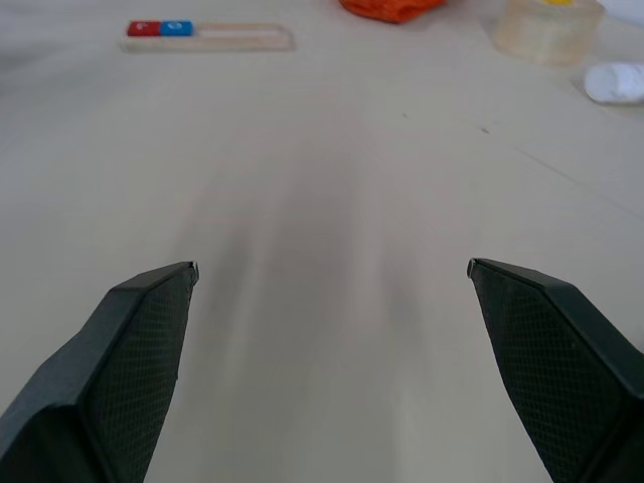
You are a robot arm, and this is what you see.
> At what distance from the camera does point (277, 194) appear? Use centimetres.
25.5cm
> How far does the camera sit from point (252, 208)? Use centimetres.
24.4cm
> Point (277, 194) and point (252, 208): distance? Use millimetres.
21mm
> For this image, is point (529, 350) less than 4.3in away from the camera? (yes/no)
yes
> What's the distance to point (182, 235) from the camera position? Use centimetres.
22.4cm
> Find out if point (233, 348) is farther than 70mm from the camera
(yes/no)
yes
